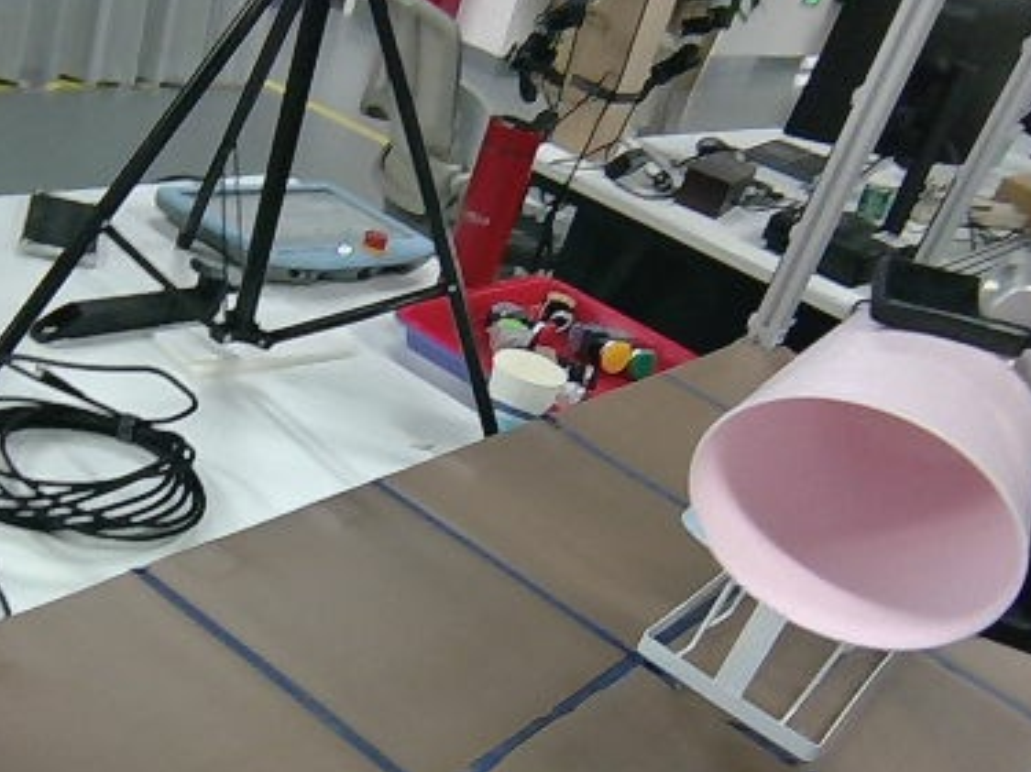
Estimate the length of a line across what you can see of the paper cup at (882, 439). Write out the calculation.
Actual size ≈ 9.7 cm
Edges: (822, 635), (915, 334)
Size in the image = sqrt((915 - 822)^2 + (635 - 334)^2) = 315 px
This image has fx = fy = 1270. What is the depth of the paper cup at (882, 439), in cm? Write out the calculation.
Depth = focal length * actual size / size in the image = 1270 * 9.7 / 315 = 39.1 cm
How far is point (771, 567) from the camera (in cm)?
40.6
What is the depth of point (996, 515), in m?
0.371
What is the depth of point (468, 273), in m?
1.506
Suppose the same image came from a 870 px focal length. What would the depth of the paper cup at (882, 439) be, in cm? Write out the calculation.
Depth = focal length * actual size / size in the image = 870 * 9.7 / 315 = 26.8 cm
